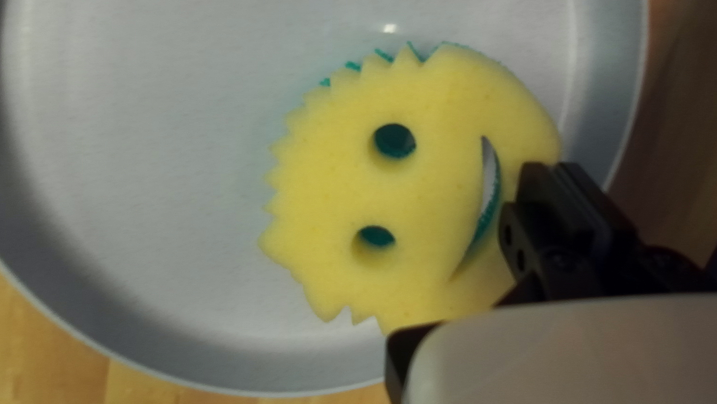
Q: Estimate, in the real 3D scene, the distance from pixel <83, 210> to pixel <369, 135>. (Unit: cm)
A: The distance of pixel <83, 210> from pixel <369, 135> is about 11.8 centimeters.
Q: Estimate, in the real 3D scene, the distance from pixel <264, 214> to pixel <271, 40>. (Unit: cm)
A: The distance of pixel <264, 214> from pixel <271, 40> is about 7.0 centimeters.
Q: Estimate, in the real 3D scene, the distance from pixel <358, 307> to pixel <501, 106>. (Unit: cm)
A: The distance of pixel <358, 307> from pixel <501, 106> is about 8.3 centimeters.
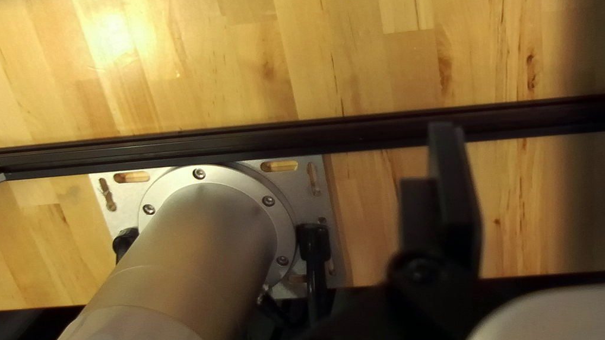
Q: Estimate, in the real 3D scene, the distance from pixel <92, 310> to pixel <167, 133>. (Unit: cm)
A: The distance of pixel <92, 310> from pixel <167, 133> is about 16.1 centimeters.
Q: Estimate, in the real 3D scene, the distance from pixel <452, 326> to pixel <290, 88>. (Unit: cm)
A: The distance of pixel <452, 326> from pixel <290, 88> is about 37.6 centimeters.
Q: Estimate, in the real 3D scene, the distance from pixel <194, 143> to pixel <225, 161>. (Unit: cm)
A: The distance of pixel <194, 143> from pixel <225, 161> is about 2.6 centimeters.
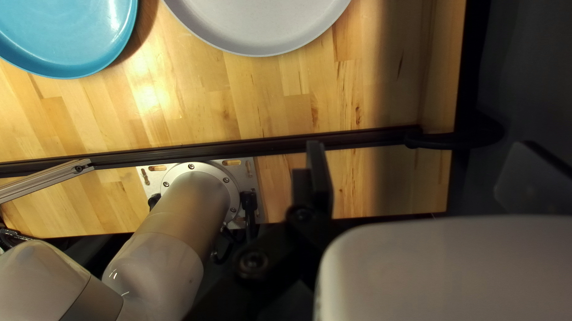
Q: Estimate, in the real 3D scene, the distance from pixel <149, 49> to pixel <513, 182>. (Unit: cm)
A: The distance of pixel <149, 49> from pixel <513, 182> is about 42.0 centimeters.
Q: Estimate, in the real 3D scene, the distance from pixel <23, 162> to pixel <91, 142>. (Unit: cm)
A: The distance of pixel <23, 162> from pixel <91, 142> is about 12.9 centimeters.
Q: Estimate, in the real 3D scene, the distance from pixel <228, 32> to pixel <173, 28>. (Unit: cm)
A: The distance of pixel <228, 32> from pixel <173, 28> is about 7.2 centimeters.
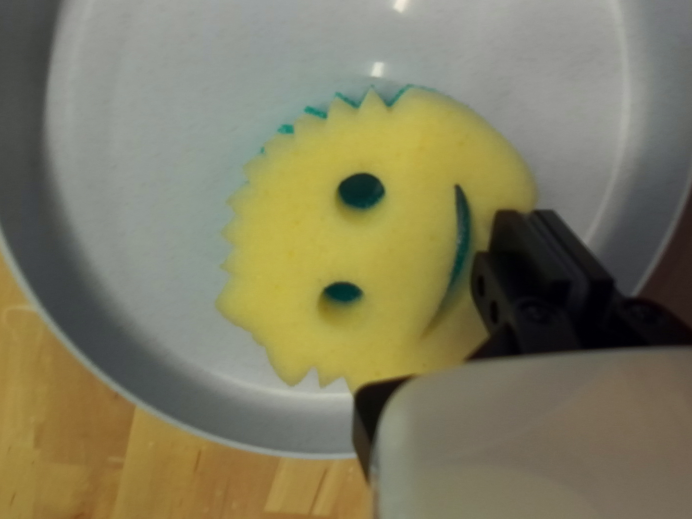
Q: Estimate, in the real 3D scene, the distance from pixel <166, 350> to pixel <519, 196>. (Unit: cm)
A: The distance of pixel <166, 350> from pixel <519, 196> is about 14.6 centimeters.
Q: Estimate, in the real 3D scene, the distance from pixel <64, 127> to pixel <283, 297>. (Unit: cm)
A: The distance of pixel <64, 127> from pixel <283, 297> is about 9.4 centimeters.
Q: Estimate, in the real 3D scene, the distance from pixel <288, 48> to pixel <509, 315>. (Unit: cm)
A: The distance of pixel <288, 48> from pixel <509, 315> is about 11.7 centimeters.
